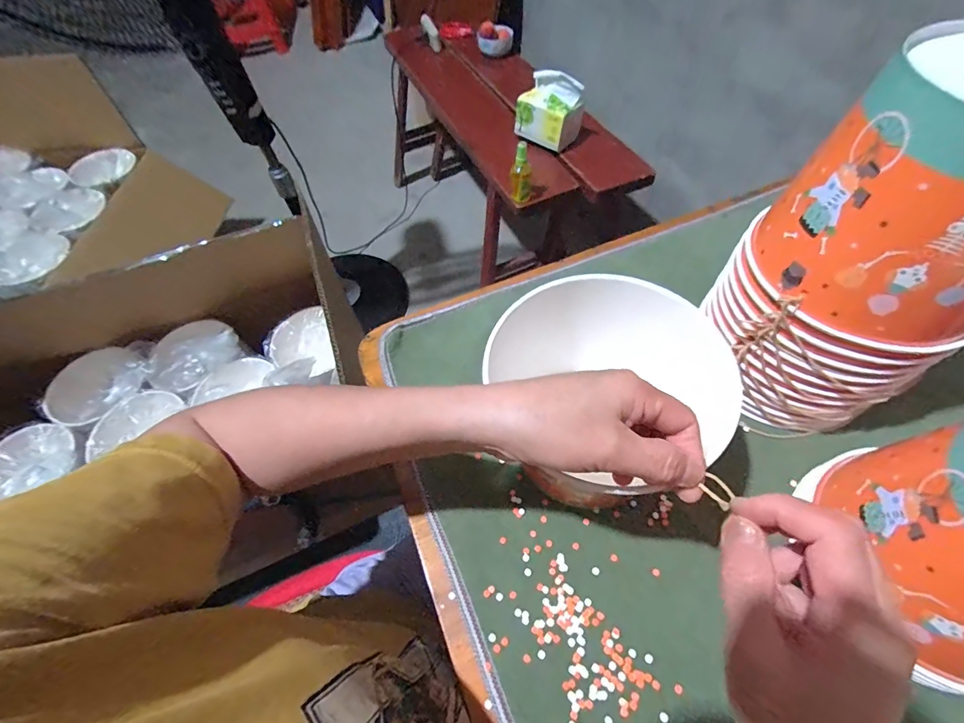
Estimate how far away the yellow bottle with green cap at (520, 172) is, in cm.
87.7
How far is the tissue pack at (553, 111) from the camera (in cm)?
97.3
